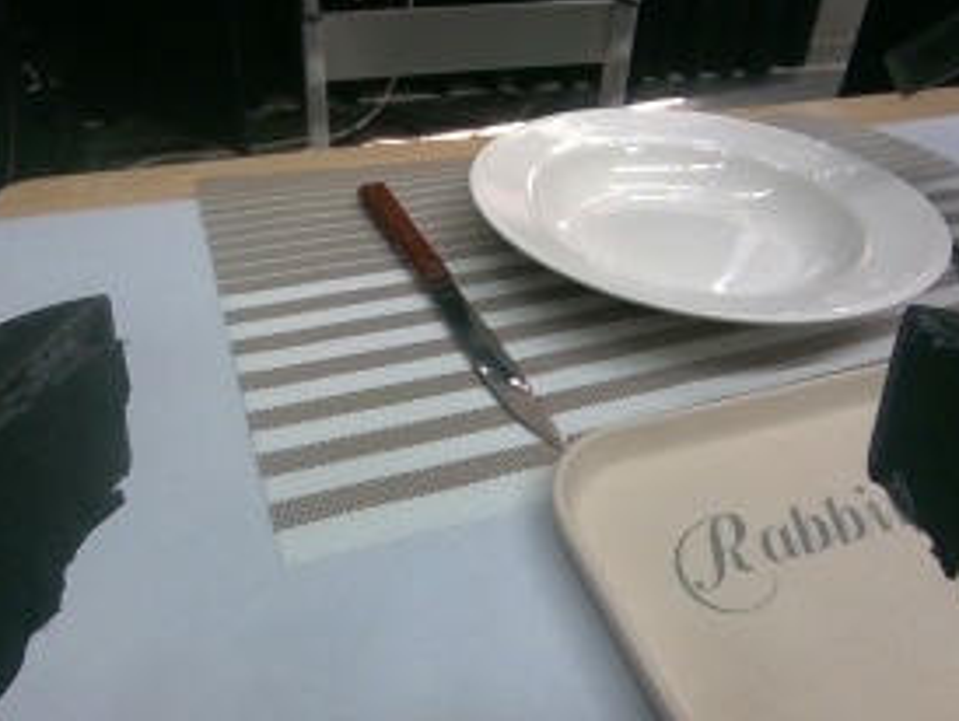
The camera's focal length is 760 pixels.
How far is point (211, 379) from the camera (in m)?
0.292
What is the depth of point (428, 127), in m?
2.100
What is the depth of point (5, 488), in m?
0.068
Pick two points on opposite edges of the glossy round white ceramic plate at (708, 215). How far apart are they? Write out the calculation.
Real span ≈ 20.5 cm
Edge pixels: (470, 176), (947, 255)
Span in pixels = √((947 − 470)² + (255 − 176)²) = 483 px
